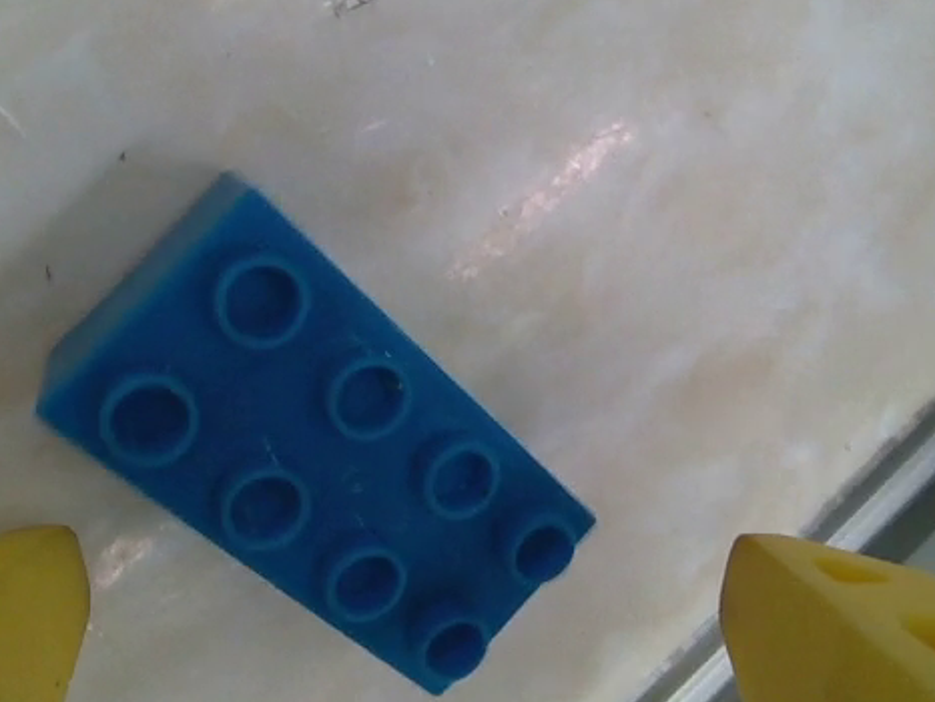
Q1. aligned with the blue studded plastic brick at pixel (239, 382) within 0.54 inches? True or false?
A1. false

